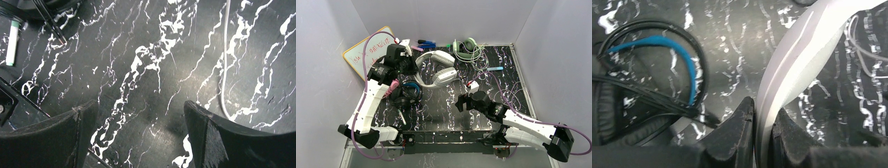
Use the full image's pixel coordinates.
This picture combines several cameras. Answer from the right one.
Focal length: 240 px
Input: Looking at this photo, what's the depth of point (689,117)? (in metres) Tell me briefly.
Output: Point (689,117) has a depth from the camera of 0.395 m.
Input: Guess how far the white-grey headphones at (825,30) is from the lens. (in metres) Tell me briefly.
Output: The white-grey headphones at (825,30) sits 0.094 m from the camera.
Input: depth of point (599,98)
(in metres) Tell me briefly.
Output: Seen from the camera, point (599,98) lies at a depth of 0.333 m.
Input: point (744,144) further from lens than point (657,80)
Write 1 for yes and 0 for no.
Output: 0
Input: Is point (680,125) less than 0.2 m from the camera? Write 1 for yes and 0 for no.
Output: 0
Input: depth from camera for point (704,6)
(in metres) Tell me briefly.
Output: Seen from the camera, point (704,6) lies at a depth of 0.439 m.
